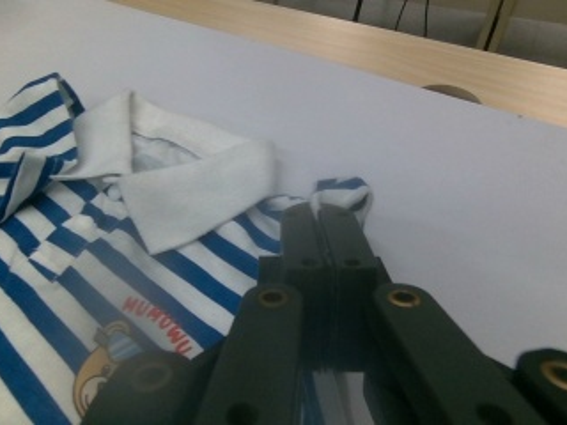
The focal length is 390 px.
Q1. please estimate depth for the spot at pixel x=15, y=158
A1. 20.9 centimeters

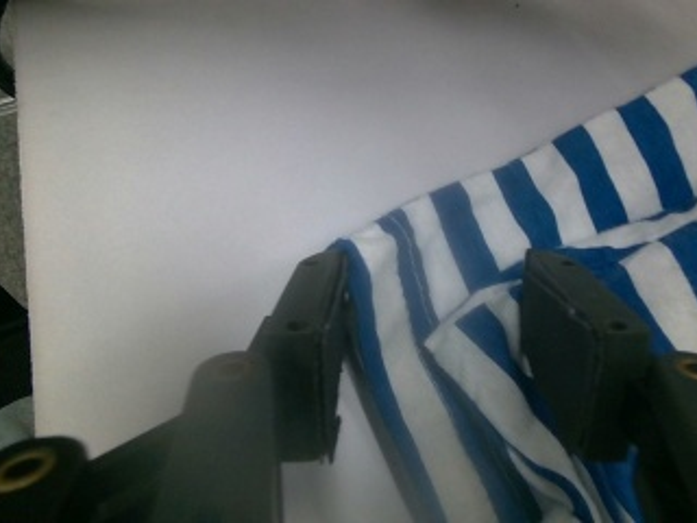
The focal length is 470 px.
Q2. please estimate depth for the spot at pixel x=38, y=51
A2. 15.5 centimeters

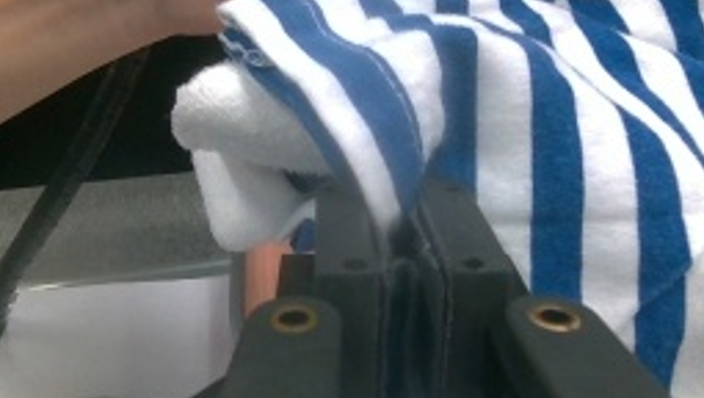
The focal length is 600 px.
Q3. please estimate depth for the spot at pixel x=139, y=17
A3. 18.3 centimeters

